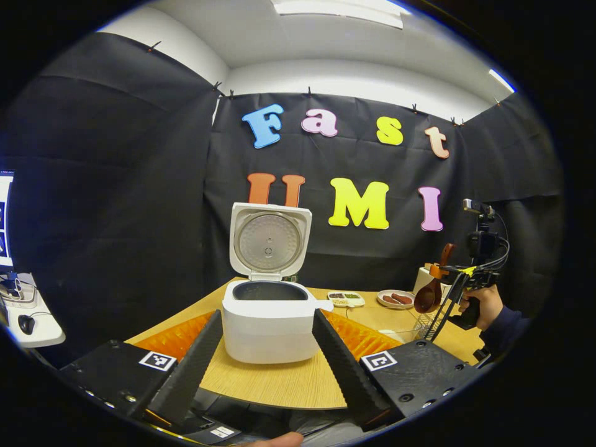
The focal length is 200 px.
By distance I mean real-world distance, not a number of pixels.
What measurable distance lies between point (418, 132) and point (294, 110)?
867 mm

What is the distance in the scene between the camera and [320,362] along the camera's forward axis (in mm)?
345

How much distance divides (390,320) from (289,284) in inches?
16.58

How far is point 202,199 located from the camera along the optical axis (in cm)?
101.1

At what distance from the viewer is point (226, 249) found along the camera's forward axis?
1.055 meters

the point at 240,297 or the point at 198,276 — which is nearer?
the point at 240,297

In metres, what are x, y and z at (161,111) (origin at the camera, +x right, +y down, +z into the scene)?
(-0.626, -0.625, 0.630)

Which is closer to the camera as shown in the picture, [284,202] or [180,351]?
[180,351]

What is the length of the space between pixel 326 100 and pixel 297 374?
4.937ft

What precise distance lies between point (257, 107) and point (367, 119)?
2.320 feet

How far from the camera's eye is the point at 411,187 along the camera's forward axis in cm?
104.2

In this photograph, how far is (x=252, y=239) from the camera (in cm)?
54.3

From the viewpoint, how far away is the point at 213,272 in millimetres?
1049

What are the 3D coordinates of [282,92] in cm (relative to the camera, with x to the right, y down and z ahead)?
(-7.4, -102.3, 107.4)

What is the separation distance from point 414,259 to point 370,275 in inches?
11.79

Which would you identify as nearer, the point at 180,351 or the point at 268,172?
the point at 180,351

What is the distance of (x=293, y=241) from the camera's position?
575mm

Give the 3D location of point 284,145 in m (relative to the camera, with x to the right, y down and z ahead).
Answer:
(-0.071, -0.517, 1.075)

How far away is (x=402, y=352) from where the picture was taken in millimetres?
66

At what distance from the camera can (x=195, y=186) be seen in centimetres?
94.9

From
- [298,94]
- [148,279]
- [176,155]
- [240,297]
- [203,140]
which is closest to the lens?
[240,297]

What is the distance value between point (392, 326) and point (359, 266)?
506mm

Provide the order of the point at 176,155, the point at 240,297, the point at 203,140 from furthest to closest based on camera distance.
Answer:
the point at 203,140 → the point at 176,155 → the point at 240,297
